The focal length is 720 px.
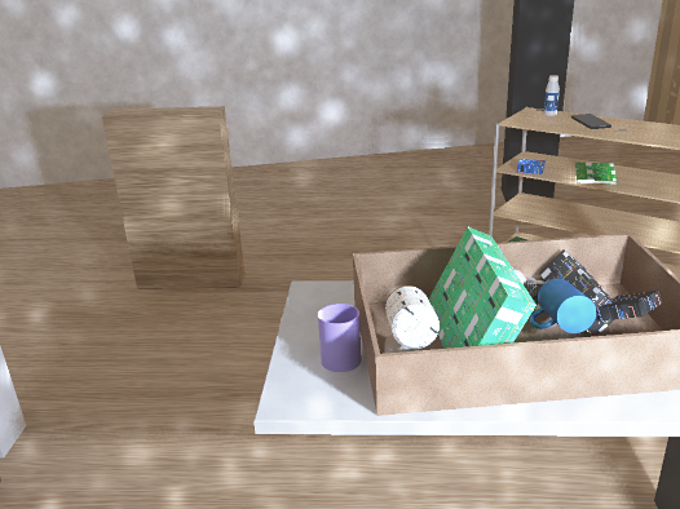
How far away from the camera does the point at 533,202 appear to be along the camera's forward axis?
2620mm

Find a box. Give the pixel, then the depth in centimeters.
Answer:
(630, 305), 131.0 centimeters

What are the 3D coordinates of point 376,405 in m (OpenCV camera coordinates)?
(0.063, 0.255, 1.204)

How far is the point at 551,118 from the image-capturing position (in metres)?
2.44

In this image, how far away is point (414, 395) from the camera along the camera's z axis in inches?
47.32

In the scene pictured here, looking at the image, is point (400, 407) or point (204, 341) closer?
point (400, 407)

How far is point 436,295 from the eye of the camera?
1.47 meters

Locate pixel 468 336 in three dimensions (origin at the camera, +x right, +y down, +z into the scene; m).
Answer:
(0.228, 0.145, 1.266)

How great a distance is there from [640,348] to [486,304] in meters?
0.26

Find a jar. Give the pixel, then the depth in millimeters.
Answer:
[411,317], 1225 millimeters

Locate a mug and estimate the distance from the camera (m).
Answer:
(339, 337), 1.305 m

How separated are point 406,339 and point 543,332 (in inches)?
13.70

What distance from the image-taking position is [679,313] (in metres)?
1.35

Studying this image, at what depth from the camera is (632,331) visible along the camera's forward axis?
1.42m

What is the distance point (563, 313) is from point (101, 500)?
142.7 centimetres

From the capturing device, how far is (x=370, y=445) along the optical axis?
7.130 ft

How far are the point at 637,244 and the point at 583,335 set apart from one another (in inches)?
9.68

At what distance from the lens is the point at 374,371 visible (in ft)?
3.96
